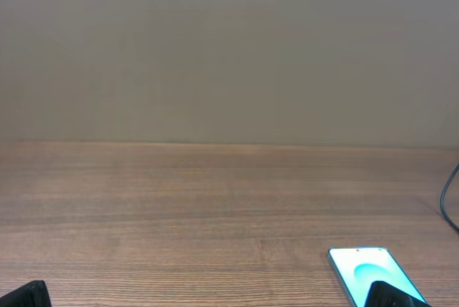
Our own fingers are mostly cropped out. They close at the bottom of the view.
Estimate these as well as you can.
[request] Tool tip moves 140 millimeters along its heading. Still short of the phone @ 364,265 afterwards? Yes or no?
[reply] Yes.
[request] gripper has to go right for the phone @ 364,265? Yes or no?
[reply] Yes.
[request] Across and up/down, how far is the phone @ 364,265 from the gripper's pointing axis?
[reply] 163 millimeters right / 159 millimeters down.
